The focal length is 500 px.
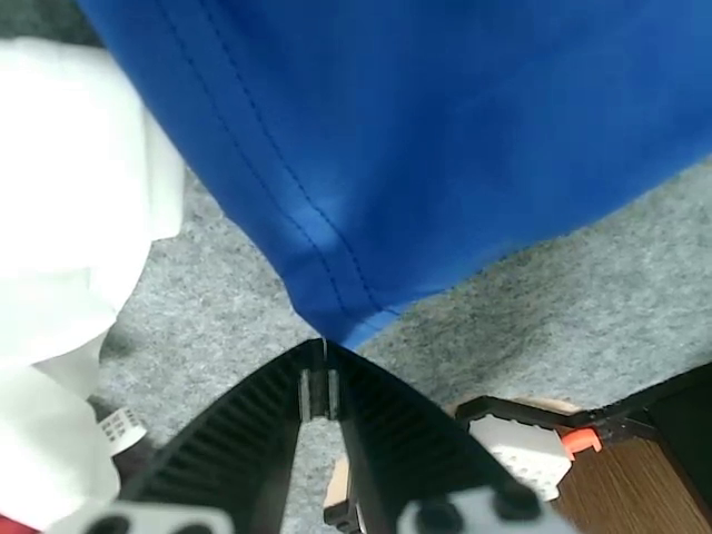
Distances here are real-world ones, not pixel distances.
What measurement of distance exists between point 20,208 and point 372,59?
74mm

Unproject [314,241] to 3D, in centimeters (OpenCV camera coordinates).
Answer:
(-1.0, -0.6, 11.9)

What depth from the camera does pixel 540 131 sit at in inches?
4.53

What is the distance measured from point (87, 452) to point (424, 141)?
116 mm

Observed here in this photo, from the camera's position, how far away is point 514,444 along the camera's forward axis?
0.715ft

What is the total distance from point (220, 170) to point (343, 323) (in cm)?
5.1

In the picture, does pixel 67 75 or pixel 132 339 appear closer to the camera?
pixel 67 75

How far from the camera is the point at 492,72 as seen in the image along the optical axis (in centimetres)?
10.9

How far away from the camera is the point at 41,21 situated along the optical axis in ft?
0.313

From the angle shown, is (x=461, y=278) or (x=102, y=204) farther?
(x=461, y=278)

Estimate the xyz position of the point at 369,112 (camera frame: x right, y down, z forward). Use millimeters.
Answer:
(3, -33, 107)

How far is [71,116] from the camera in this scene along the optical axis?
88mm

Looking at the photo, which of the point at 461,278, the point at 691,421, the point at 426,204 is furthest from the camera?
the point at 691,421

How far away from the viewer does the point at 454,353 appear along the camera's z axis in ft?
0.626

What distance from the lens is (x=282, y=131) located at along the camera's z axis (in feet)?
0.335

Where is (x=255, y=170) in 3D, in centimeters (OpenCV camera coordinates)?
(-2.1, -2.0, 10.3)

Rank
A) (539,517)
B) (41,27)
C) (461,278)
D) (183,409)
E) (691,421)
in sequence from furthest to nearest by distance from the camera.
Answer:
(691,421) → (183,409) → (461,278) → (41,27) → (539,517)

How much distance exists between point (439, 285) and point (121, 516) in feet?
0.312

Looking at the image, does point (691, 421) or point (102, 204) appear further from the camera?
point (691, 421)

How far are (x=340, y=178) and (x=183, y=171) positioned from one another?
0.033 m

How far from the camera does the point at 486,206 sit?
12.6cm

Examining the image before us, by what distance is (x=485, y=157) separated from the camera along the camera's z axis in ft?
0.385

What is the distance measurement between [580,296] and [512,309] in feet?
0.082
